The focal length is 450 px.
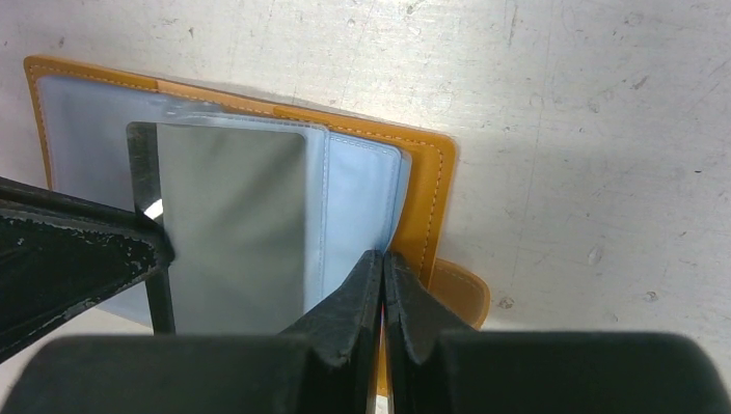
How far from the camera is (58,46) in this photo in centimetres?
16.5

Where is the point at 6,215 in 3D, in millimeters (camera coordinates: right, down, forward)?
(-94, 2, 123)

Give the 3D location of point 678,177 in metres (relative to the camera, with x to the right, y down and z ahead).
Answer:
(0.085, -0.008, 0.117)

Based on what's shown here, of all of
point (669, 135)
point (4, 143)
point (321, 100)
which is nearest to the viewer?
point (669, 135)

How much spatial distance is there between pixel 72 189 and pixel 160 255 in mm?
60

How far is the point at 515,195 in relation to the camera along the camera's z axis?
0.133 m

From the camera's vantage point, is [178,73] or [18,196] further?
[178,73]

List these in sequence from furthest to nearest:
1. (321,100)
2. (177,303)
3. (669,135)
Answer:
(177,303) > (321,100) > (669,135)

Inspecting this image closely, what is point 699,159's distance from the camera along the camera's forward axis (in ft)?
0.373

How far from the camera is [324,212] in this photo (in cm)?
14.6

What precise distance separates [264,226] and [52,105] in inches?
3.73

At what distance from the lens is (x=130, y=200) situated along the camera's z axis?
0.173 metres

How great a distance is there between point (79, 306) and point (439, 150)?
120mm

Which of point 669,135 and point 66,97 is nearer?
point 669,135

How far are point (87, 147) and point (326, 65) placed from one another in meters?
0.099

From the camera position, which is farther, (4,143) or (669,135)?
(4,143)

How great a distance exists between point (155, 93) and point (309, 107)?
57 mm

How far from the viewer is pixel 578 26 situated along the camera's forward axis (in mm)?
111

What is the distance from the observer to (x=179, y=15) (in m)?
0.146

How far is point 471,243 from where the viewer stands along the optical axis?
0.472 feet

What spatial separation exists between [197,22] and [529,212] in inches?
4.70

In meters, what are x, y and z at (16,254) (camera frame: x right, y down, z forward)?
(-0.095, 0.013, 0.128)

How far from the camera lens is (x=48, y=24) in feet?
0.534
